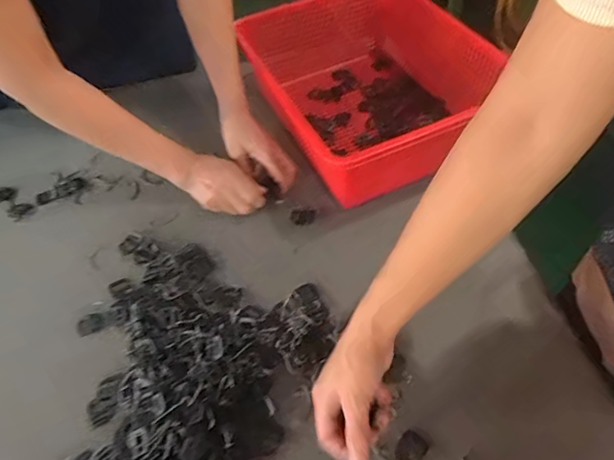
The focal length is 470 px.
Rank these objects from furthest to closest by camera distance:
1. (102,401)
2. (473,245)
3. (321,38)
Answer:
(321,38) → (102,401) → (473,245)

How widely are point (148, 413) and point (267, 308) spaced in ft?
0.560

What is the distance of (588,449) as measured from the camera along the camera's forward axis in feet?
1.486

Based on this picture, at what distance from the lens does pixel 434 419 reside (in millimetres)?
480

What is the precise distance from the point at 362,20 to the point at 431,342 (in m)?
0.584

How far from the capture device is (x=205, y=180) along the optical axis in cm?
64.0

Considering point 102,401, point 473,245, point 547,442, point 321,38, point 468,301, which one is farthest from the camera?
point 321,38

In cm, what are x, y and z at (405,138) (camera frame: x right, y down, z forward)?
(11.8, -11.0, 55.6)

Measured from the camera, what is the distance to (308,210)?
0.657m

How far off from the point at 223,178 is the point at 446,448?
41.6 cm

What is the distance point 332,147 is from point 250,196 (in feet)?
0.554

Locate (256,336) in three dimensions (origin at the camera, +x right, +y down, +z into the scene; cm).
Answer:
(-5.8, 12.2, 54.0)

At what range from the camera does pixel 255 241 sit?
0.627 m

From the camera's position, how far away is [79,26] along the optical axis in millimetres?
609

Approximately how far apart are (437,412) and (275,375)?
172 mm

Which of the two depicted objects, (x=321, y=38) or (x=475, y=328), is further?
(x=321, y=38)

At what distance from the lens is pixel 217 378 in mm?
508

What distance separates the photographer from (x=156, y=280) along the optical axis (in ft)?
1.972

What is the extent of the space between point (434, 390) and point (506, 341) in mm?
101

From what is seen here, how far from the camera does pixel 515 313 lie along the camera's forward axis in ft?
1.775

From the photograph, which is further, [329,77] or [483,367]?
[329,77]

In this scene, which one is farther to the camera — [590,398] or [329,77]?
[329,77]

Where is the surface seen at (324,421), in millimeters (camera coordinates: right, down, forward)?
(16, 170, 421)
